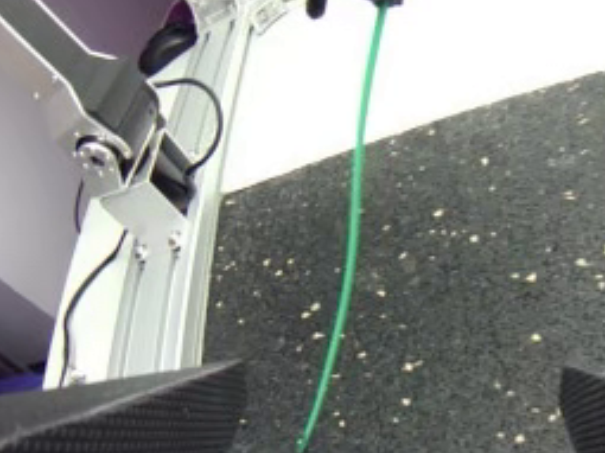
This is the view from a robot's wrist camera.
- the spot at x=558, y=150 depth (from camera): 34.5 centimeters.
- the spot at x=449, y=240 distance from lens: 34.5 centimeters.
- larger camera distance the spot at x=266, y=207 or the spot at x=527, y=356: The spot at x=266, y=207.
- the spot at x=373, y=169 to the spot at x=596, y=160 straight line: 17.1 centimeters.
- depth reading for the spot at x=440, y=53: 49.2 centimeters.
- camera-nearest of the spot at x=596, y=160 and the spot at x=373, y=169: The spot at x=596, y=160.
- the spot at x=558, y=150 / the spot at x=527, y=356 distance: 15.6 centimeters.
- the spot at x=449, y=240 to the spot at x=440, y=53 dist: 23.3 centimeters.
